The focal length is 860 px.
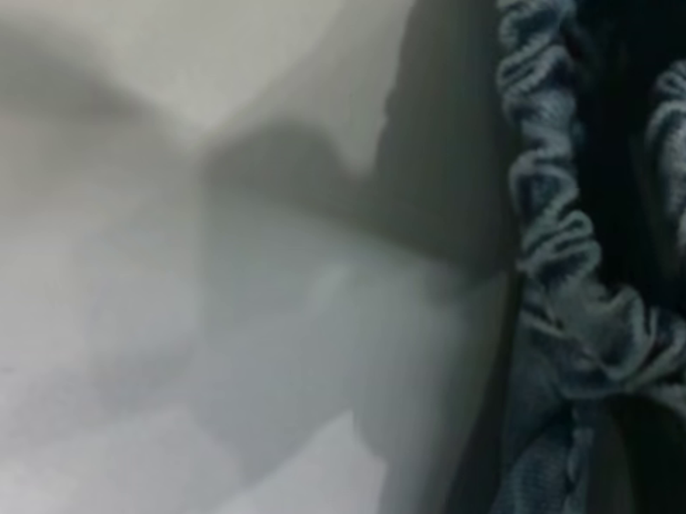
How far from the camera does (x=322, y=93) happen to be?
0.111 metres

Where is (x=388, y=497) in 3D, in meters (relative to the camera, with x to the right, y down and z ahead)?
(0.008, 0.042, 0.150)

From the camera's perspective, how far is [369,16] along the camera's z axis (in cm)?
11.2

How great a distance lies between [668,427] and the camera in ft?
0.369

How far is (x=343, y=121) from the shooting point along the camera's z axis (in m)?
0.114

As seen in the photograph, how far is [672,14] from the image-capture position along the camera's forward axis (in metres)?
0.135

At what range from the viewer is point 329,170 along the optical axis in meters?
0.116

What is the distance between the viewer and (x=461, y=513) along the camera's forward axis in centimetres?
16.7

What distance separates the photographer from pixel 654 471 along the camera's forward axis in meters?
0.102

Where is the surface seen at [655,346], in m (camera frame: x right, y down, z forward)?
(0.044, 0.013, 0.121)

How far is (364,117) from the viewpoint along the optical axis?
0.382 feet

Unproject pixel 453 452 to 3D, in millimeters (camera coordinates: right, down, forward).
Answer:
(20, 36, 158)
